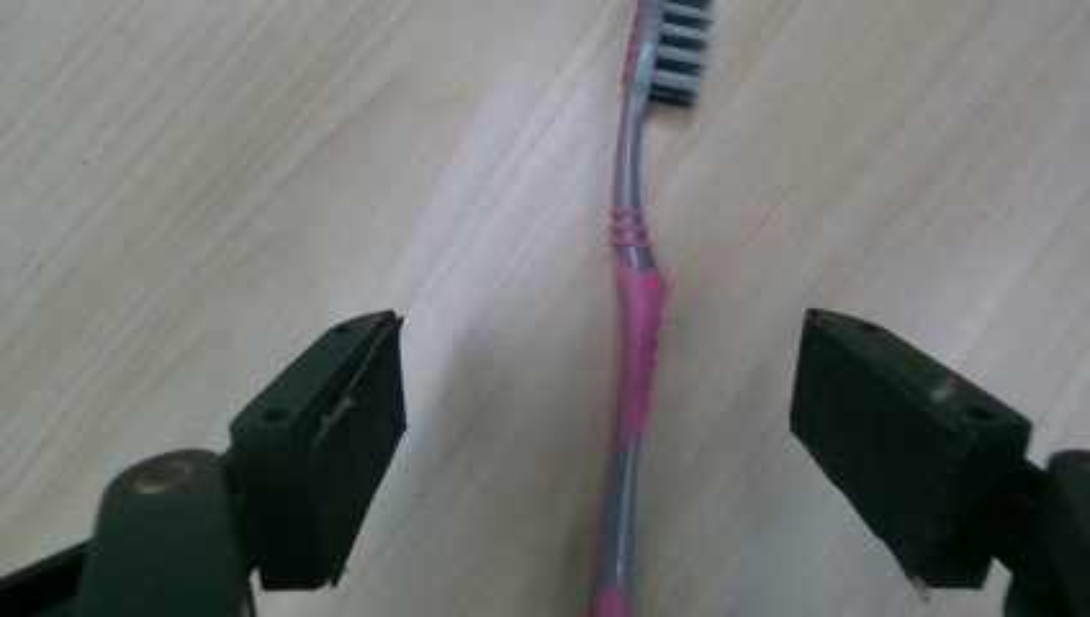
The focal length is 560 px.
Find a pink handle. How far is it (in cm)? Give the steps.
Position in the image: (641, 286)
Opposite edges: (640, 270), (642, 432)
Span in the image = sqrt((642 - 640)**2 + (432 - 270)**2) = 162 px
True span ~ 3.7 cm
Depth = focal length * true span / span in the image = 560 * 3.7 / 162 = 12.8 cm
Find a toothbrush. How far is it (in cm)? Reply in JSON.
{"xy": [667, 42], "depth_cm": 13.4}
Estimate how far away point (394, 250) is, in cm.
13.6
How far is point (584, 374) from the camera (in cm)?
13.5
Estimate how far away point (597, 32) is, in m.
0.14
